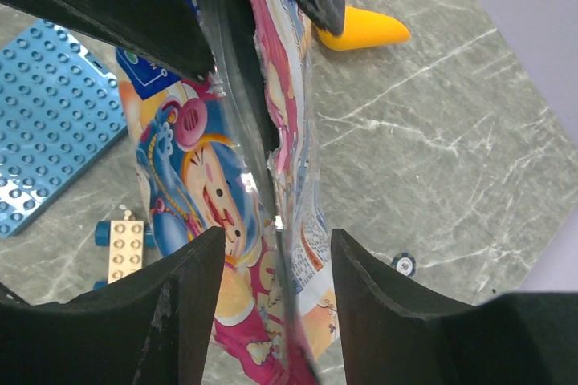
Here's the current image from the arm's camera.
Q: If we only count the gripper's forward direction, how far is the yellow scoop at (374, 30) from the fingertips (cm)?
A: Approximately 33.3 centimetres.
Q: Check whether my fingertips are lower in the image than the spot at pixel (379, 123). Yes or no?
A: Yes.
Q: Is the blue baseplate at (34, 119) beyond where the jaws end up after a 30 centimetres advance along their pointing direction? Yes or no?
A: No.
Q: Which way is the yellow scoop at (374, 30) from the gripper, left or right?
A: Right.
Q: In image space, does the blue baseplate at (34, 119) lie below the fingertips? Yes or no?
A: No.
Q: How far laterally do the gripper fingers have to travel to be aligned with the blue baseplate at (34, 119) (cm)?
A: 24.9 centimetres to the left.
